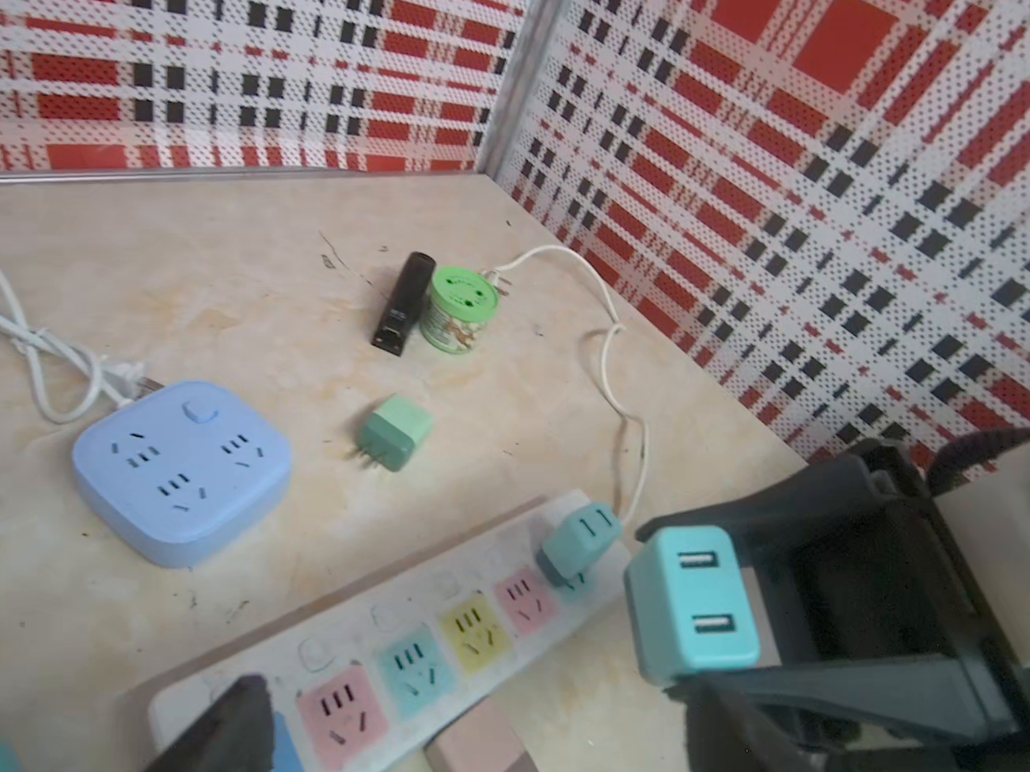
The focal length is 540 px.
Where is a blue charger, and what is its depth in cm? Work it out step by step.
Pixel: (180, 467)
Endpoints: (135, 401), (234, 538)
Size in the image = sqrt((234 - 135)**2 + (538 - 401)**2) = 169 px
Real size ~ 10.2 cm
Distance from the camera = focal length * real size / size in the image = 540 * 10.2 / 169 = 32.6 cm
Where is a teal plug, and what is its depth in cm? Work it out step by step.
Pixel: (686, 595)
Endpoints: (630, 616), (744, 588)
Size in the image = sqrt((744 - 630)**2 + (616 - 588)**2) = 117 px
Real size ~ 3.6 cm
Distance from the camera = focal length * real size / size in the image = 540 * 3.6 / 117 = 16.6 cm
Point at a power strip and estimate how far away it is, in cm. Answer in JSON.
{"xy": [375, 671], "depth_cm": 27.9}
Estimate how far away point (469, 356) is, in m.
0.530
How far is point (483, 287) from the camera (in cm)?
52.9
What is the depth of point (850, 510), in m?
0.186
